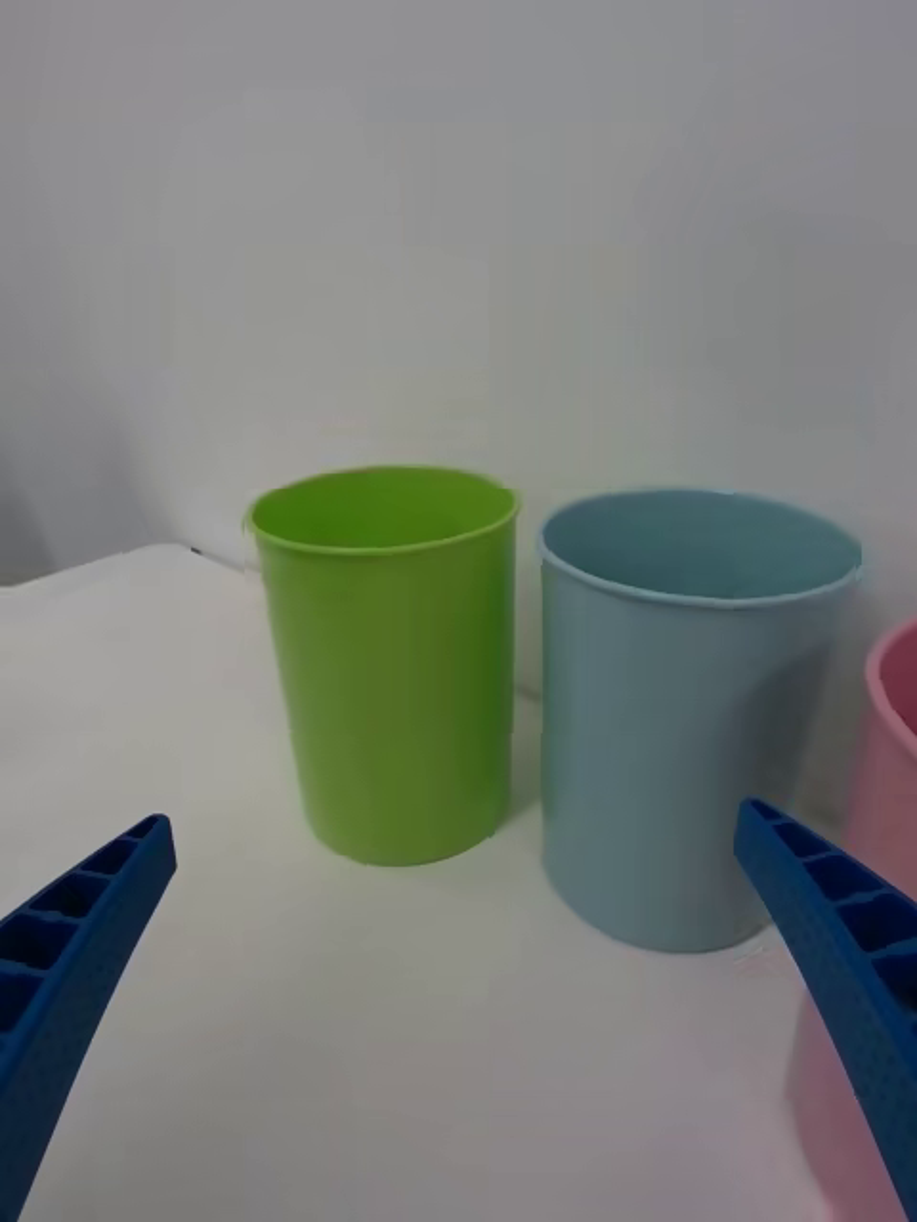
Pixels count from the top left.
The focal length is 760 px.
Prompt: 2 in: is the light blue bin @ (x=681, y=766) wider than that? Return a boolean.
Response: True

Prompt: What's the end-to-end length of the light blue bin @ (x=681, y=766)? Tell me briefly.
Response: Approximately 10.4 in.

